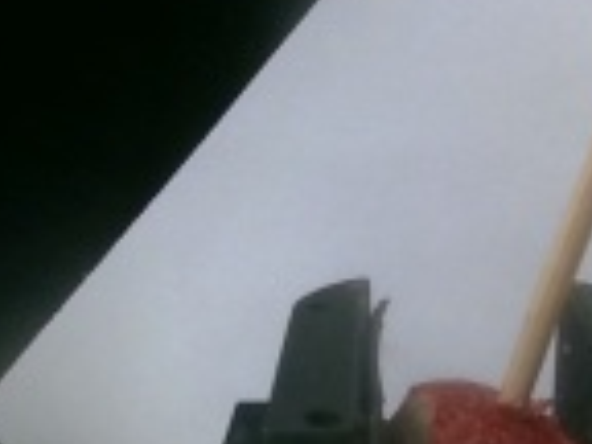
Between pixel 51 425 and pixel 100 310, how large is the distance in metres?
0.056

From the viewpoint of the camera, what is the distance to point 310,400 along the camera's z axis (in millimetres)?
80

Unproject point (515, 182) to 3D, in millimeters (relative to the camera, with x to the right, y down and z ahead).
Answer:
(64, -11, 256)

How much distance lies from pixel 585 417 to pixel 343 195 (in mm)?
233

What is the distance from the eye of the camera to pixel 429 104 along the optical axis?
12.39 inches

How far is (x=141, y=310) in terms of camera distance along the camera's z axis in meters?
0.365

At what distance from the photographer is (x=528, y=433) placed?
0.082 meters

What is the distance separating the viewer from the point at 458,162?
0.925 feet

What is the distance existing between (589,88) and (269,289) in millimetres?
124

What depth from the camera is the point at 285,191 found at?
0.347 metres

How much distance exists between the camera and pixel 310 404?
80 mm

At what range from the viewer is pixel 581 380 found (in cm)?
9.0

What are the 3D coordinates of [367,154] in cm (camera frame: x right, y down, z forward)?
(2.7, -2.4, 32.3)

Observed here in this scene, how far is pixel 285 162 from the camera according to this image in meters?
0.361

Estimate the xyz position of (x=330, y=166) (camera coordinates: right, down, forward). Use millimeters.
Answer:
(14, -20, 336)
